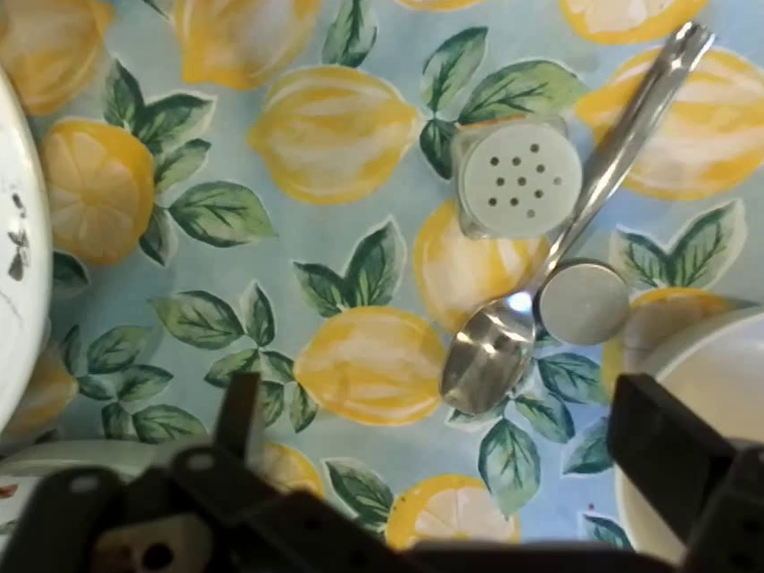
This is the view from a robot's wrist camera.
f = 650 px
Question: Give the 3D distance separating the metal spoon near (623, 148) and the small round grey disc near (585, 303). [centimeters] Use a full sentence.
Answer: Measured in 3D, the distance from the metal spoon near (623, 148) to the small round grey disc near (585, 303) is 7.4cm.

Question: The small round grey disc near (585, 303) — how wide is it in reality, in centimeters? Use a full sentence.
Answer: The physical width of the small round grey disc near (585, 303) comes out to 4.4cm.

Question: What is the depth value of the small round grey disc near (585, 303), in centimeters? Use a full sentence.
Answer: From the viewpoint of this photo, the small round grey disc near (585, 303) is 32.3cm away.

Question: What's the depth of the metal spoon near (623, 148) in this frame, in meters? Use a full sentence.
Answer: From where the picture was taken, the metal spoon near (623, 148) is about 0.306m away.

